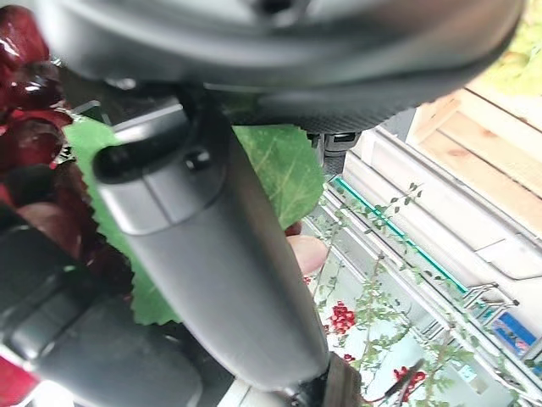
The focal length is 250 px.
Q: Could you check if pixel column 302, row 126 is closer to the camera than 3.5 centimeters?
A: nope
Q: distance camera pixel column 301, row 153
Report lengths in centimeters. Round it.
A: Depth: 8 centimeters.
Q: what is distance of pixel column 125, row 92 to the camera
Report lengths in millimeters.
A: That's 47 millimeters.
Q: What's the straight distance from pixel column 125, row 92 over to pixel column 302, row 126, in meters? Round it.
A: Somewhere around 0.05 meters.
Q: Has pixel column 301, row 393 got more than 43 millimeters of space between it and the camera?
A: yep
